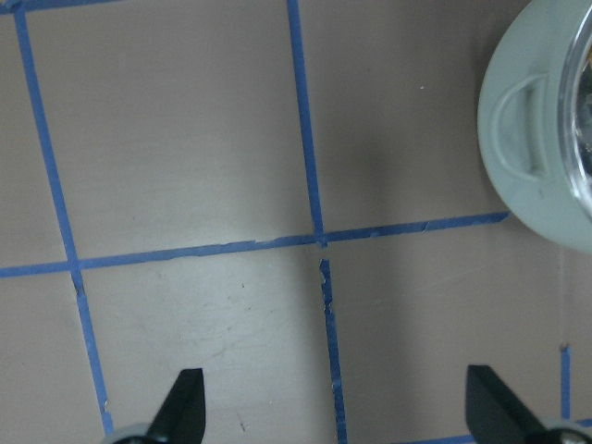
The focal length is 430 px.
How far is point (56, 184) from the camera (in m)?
0.40
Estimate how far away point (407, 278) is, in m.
0.42
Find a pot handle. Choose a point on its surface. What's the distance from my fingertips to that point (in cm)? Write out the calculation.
Where the fingertips would meet: pixel (331, 377), depth ≈ 16.0 cm
Pot handle: pixel (535, 168), depth ≈ 32.9 cm
Ahead = object depth - fingertip depth = 32.9 - 16.0 = 16.9 cm
Right of the fingertips ≈ 16.9 cm
Down from the fingertips ≈ -9.9 cm
Distance = sqrt(ahead^2 + right^2 + down^2) = sqrt(16.9^2 + 16.9^2 + (-9.9)^2) = 25.9 cm
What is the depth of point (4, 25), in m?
0.37
